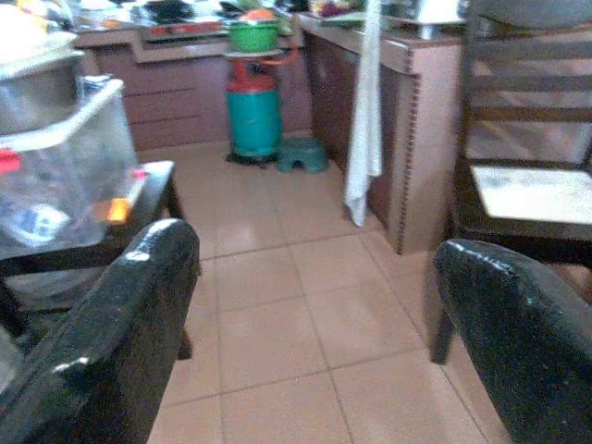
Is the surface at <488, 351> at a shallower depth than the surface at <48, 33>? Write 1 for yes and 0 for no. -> 1
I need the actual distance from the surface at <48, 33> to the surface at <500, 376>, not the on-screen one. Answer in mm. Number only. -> 905
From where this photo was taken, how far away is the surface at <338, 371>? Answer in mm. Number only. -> 981
